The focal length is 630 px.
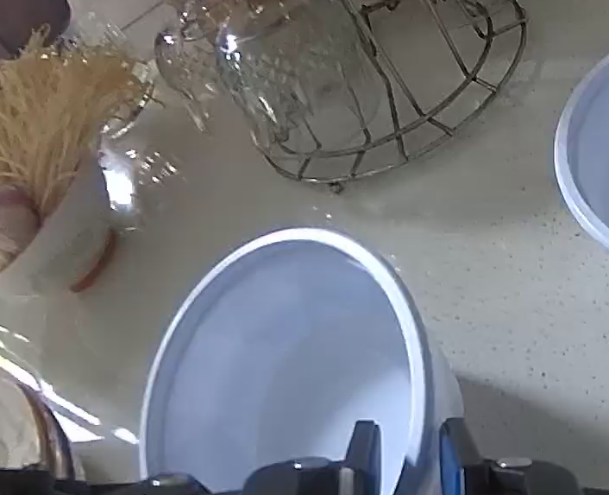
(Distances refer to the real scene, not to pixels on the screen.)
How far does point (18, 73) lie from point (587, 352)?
0.382 m

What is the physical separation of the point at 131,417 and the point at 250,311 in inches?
6.01

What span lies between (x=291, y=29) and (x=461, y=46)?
4.40 inches

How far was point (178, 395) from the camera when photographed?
198 millimetres

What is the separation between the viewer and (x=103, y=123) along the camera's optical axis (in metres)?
0.370

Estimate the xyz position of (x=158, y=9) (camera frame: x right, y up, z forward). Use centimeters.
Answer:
(-14.3, 22.2, 56.3)

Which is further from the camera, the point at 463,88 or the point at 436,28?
the point at 436,28

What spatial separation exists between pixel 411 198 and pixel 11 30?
391 millimetres

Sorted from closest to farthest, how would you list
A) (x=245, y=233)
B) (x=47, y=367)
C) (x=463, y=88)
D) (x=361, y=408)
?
(x=361, y=408) → (x=463, y=88) → (x=245, y=233) → (x=47, y=367)

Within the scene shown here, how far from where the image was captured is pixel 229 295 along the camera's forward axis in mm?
198

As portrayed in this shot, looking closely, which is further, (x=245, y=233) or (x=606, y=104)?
(x=245, y=233)

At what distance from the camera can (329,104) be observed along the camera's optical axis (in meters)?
0.285

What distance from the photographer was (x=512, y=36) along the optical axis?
0.315 metres

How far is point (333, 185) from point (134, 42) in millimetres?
335

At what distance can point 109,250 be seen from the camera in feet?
1.387

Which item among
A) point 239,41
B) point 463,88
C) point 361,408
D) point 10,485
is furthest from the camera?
point 463,88

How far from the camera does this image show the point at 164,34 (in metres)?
0.330

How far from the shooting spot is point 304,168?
34.4 cm

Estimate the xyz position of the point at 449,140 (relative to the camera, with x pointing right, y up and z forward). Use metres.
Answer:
(0.069, 0.052, 0.300)

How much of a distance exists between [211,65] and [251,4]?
0.169 ft

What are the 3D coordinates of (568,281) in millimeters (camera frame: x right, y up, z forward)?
(97, -12, 221)

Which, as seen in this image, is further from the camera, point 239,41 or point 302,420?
point 239,41

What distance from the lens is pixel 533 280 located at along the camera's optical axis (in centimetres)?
23.0
